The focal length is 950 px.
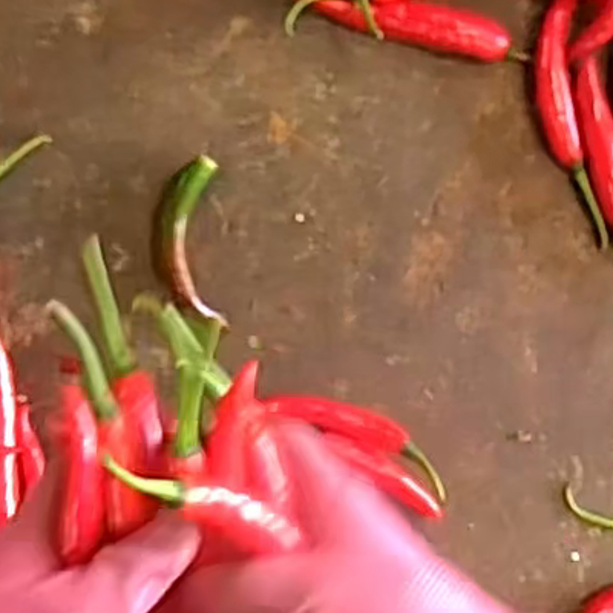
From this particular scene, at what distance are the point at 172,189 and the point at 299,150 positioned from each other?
0.071m

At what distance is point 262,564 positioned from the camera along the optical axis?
358mm

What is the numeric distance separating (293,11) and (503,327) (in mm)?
202

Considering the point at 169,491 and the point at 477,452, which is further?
the point at 477,452

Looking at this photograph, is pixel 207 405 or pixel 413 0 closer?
pixel 207 405

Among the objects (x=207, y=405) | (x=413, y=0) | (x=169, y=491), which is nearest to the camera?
(x=169, y=491)

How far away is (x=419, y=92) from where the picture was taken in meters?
0.517

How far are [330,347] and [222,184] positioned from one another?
0.106m

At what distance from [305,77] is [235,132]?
1.89 inches

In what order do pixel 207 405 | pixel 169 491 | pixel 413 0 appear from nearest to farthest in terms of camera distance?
1. pixel 169 491
2. pixel 207 405
3. pixel 413 0

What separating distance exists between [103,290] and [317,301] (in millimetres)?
151

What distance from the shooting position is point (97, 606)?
1.124 feet

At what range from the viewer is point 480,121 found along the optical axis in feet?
1.716

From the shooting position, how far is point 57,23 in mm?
513

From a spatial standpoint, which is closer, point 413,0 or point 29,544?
point 29,544

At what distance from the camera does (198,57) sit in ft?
1.689

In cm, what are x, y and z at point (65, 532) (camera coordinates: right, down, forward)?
(-9.1, 8.5, 36.4)

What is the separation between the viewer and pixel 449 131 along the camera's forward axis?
1.707 feet

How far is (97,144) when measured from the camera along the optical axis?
1.708 feet

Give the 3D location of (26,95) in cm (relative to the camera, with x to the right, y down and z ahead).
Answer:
(-14.6, -11.1, 51.7)

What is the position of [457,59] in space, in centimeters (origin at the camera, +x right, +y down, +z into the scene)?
(8.1, -13.3, 51.3)

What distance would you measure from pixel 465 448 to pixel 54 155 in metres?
0.276

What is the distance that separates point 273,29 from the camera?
514mm
